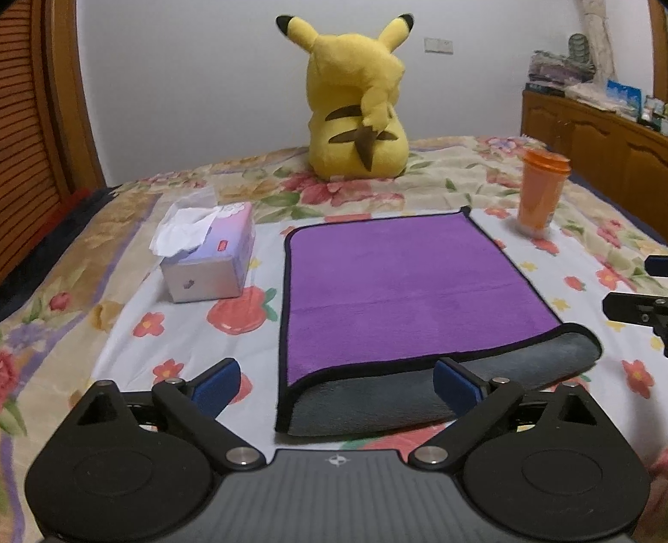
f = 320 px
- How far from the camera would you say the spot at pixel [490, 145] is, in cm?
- About 92.5 cm from the camera.
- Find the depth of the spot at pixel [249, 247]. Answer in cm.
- 41.5 cm.
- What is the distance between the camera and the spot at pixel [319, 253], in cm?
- I'd estimate 41.1 cm.
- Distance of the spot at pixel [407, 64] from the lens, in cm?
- The camera is 140.6 cm from the spot at pixel [407, 64].
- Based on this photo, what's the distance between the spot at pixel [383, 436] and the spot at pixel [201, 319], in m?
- Looks like 0.225 m.
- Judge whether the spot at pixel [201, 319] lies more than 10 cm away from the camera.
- Yes.
